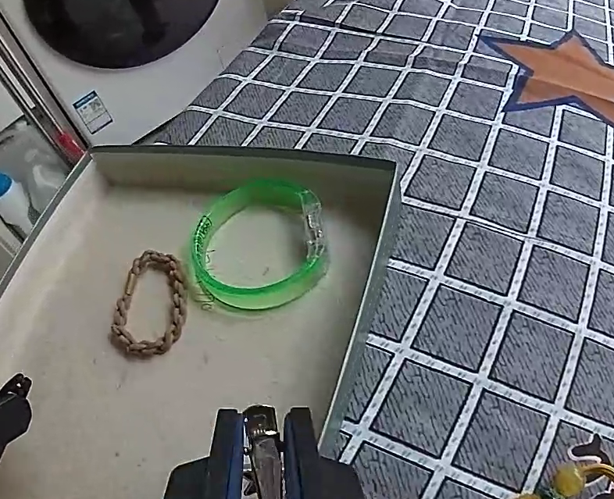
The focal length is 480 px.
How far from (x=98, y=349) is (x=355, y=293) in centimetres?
14.2

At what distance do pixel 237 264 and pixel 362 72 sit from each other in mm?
195

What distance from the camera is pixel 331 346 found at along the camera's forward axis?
0.220 m

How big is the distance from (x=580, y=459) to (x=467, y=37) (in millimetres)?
327

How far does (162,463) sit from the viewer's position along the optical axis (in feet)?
0.649

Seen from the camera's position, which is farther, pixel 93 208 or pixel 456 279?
pixel 93 208

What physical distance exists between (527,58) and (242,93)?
0.230 m

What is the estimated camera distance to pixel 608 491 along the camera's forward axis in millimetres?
157

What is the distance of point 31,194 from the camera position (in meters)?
0.967

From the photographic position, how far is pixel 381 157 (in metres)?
0.291

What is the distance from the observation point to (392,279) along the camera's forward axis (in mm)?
240

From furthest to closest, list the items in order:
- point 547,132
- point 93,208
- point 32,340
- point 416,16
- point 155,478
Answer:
point 416,16 > point 93,208 > point 547,132 > point 32,340 > point 155,478

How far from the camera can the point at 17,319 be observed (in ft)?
0.849

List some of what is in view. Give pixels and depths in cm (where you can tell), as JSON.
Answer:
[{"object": "checked cloth", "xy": [583, 240], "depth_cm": 23.2}, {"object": "silver metal hair clip", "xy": [265, 467], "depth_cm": 11.7}, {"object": "bangle", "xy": [259, 256]}]

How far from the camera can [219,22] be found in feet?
3.754

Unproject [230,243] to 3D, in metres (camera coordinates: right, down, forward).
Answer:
(-0.043, -0.004, 0.268)

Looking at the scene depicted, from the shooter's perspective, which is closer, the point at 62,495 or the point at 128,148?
the point at 62,495

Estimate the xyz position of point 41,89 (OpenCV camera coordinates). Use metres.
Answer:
(-0.618, -0.402, 0.978)
